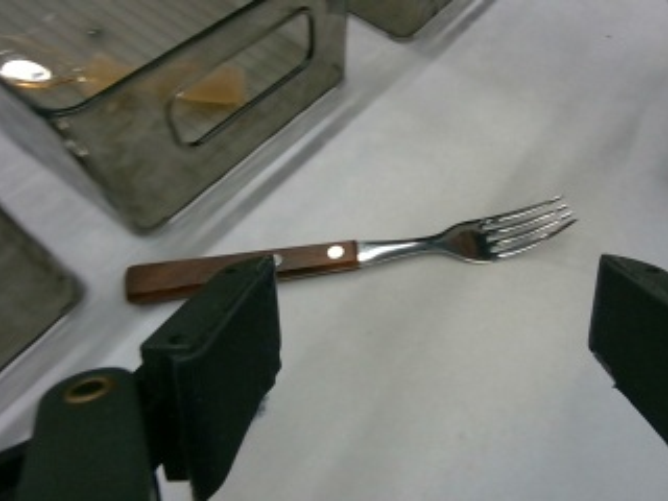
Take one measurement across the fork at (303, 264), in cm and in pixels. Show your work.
True size: about 21.4 cm
Endpoints: (126, 294), (573, 221)
Size in pixels = sqrt((573 - 126)^2 + (294 - 221)^2) = 453 px
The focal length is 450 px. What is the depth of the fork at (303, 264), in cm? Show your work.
Distance = focal length * true size / size in pixels = 450 * 21.4 / 453 = 21.3 cm
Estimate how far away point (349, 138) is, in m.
0.249
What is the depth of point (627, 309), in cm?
8.8
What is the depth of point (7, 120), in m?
0.187
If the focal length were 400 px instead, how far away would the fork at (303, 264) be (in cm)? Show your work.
Distance = focal length * true size / size in pixels = 400 * 21.4 / 453 = 18.9 cm
